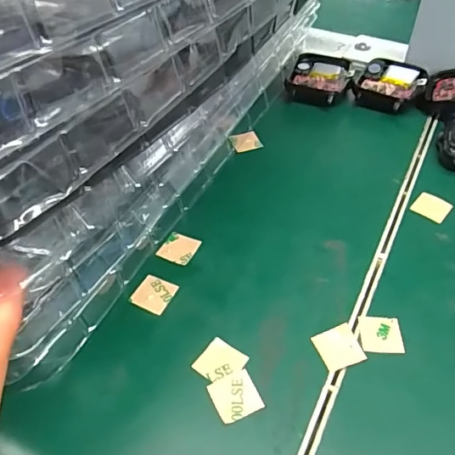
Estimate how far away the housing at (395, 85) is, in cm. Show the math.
Endpoints: (352, 85), (426, 85)
Physical span ≈ 4.5 cm
Span in the image = 426 - 352 = 74 px
Focal length ≈ 480 px
Distance from the camera = focal length * physical span / span in the image = 480 * 4.5 / 74 = 29.2 cm
